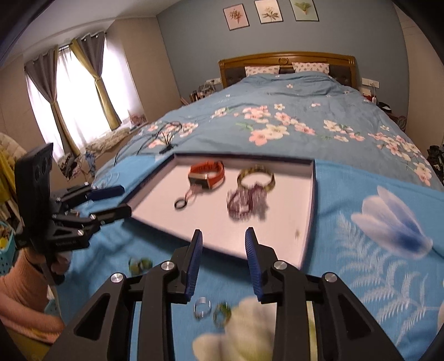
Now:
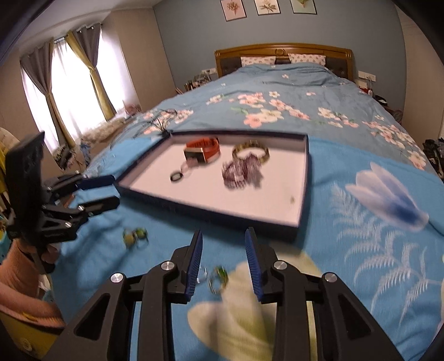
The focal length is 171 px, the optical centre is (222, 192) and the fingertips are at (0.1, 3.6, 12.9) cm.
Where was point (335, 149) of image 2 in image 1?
[342, 173]
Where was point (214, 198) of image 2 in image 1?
[218, 229]
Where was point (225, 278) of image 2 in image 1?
[228, 313]
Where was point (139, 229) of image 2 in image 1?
[145, 260]
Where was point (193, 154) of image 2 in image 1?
[197, 180]
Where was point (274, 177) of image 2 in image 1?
[279, 206]
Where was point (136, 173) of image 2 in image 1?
[139, 197]
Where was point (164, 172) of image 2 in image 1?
[168, 197]
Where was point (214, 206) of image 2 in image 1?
[218, 239]
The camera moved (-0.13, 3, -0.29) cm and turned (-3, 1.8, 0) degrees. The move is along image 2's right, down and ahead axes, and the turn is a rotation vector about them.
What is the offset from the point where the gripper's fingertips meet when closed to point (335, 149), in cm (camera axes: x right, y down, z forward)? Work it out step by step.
Match in image 1: (342, 173)
Lens distortion: too large to triangulate
Depth by eye ≈ 24.2 cm
Right of the camera ≈ 19.4 cm
Down from the camera ≈ -7.4 cm
From the fingertips = (right, down, depth) − fingertips = (19.4, -7.4, 24.2) − (0.1, 3.6, 12.9) = (19.3, -11.0, 11.3) cm
Between the fingers? no
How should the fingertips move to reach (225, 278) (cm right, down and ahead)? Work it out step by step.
Match in image 1: (228, 313)
Lens distortion: too large to triangulate
Depth by eye ≈ 14.4 cm
Right of the camera ≈ 0.2 cm
Down from the camera ≈ 7.9 cm
From the fingertips = (right, down, depth) − fingertips = (0.2, 7.9, 14.4) − (0.1, 3.6, 12.9) = (0.1, 4.3, 1.5) cm
Between the fingers? no
